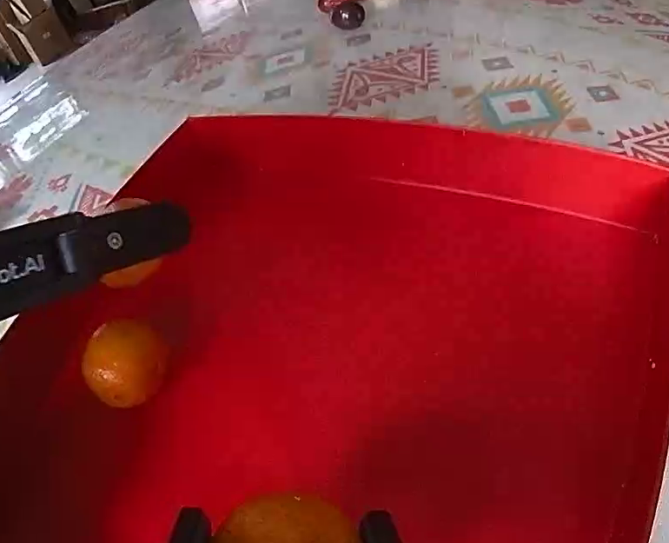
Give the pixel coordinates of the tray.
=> (461, 307)
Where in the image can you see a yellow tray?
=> I don't see any yellow tray in this image.
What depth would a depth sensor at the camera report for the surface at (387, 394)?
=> 173 millimeters
